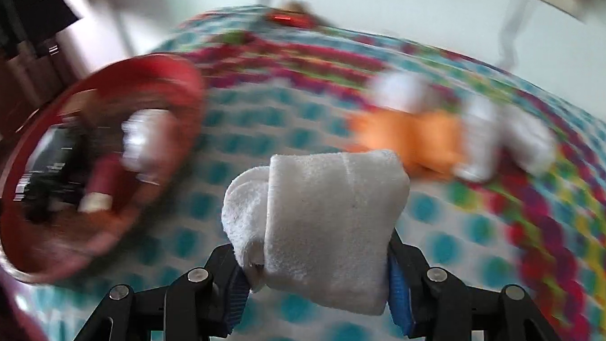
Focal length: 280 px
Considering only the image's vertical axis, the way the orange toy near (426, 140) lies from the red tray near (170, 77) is down.
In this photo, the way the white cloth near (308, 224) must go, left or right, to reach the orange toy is right.
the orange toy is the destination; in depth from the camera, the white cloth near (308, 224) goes farther
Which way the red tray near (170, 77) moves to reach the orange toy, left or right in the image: right.
